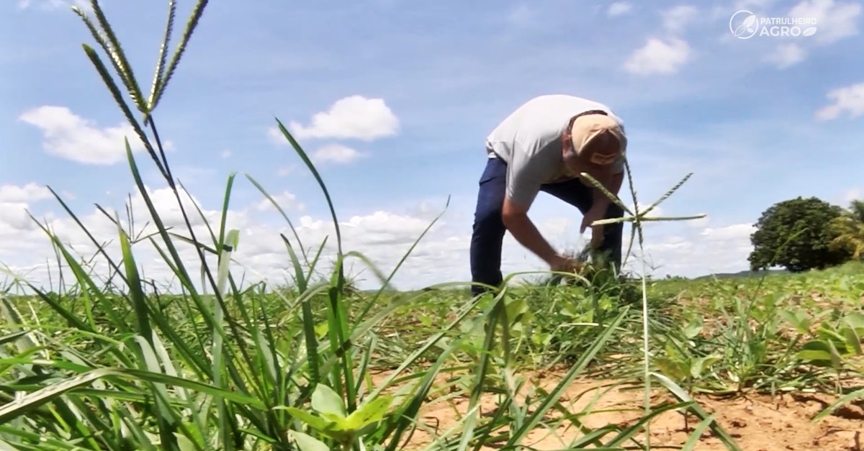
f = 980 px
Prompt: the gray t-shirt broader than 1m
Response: No.

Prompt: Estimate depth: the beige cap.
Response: ~4.28m.

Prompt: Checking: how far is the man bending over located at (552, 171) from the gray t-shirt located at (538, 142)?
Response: ~0.18m.

